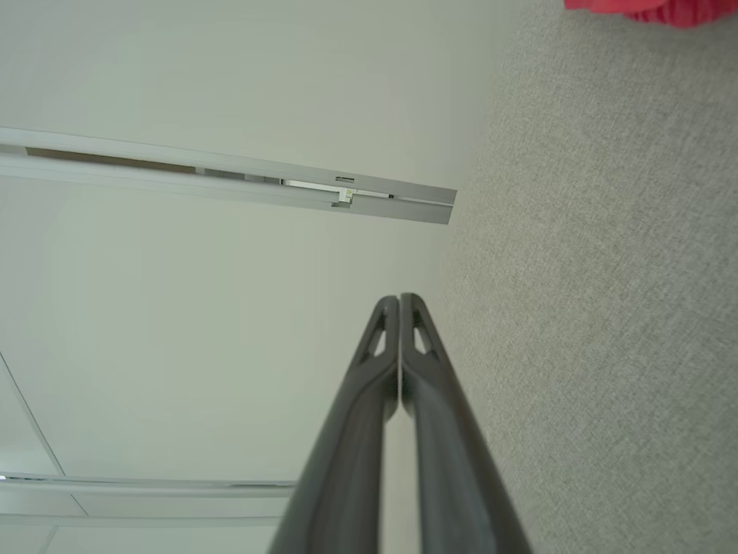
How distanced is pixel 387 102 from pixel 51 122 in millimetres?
573

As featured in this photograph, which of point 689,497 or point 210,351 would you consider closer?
point 689,497

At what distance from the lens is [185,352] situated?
920 mm

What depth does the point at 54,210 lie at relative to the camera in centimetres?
72.0

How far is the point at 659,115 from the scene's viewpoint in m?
0.155

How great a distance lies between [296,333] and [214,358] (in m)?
0.214

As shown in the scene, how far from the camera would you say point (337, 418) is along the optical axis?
68mm

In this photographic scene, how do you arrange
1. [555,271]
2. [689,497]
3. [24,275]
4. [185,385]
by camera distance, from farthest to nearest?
1. [185,385]
2. [24,275]
3. [555,271]
4. [689,497]

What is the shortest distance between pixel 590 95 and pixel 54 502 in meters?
1.667

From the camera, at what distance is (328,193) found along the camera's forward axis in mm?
735

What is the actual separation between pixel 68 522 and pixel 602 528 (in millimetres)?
1605

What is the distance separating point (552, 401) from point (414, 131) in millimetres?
579

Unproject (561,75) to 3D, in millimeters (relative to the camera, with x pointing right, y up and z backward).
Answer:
(119, 125, -227)

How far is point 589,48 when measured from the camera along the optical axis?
20.3 cm

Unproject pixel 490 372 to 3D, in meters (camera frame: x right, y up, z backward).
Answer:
(0.089, -0.070, -0.275)

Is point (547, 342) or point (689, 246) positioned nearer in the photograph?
point (689, 246)

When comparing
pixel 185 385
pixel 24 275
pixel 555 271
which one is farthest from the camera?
pixel 185 385

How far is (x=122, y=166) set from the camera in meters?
0.690

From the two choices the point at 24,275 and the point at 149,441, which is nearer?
the point at 24,275

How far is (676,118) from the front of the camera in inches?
5.79

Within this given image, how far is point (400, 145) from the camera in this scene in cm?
69.3

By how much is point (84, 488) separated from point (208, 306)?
32.32 inches

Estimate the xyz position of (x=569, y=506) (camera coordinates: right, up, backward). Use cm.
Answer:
(10.2, -11.7, -18.7)
